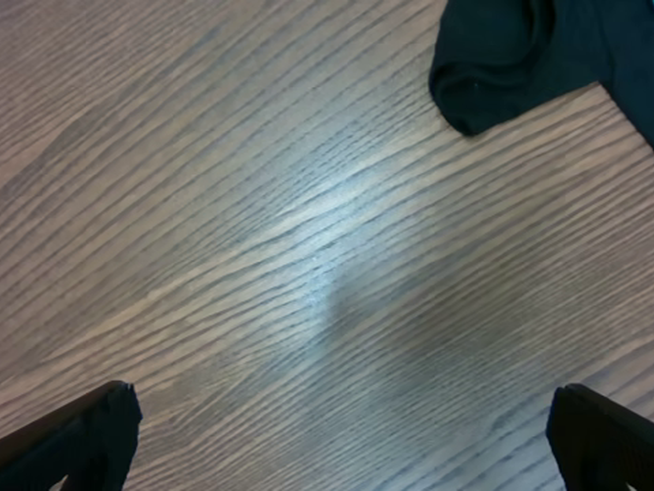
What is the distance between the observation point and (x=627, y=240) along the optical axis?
237 mm

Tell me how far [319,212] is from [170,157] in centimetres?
9.8

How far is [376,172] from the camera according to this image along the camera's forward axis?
25.6 centimetres

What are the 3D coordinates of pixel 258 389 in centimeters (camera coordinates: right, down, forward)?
(-4.1, 8.6, 26.6)

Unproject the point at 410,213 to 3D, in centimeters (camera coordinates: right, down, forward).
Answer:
(4.9, -1.8, 25.4)

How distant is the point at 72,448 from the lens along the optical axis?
0.246 ft

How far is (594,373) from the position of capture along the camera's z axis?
0.785 feet

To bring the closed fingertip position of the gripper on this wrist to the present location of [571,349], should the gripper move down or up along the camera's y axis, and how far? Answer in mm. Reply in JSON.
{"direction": "down", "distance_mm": 24}

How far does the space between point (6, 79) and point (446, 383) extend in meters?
0.334

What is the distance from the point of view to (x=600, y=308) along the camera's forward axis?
23.9 centimetres

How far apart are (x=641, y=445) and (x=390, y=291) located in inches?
7.51

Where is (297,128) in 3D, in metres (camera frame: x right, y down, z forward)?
(-0.017, -0.069, 0.263)

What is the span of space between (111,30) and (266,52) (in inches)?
3.99

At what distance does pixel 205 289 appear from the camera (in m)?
0.271

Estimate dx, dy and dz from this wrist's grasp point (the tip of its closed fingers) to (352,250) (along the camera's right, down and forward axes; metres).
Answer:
(0.012, -0.032, 0.163)

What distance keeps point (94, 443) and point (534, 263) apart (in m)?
0.229

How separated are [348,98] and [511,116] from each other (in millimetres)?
93

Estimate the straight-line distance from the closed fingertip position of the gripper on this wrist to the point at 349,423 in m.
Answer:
0.178

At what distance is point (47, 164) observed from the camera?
28.5 cm

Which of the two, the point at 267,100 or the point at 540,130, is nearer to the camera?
the point at 540,130

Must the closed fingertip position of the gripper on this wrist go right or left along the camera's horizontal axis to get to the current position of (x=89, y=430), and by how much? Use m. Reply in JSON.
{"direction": "left", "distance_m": 0.045}

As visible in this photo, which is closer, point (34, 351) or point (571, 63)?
point (571, 63)

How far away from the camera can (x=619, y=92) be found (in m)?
0.237

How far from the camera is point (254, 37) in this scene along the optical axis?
0.873ft

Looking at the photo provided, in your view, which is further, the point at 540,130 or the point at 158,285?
the point at 158,285
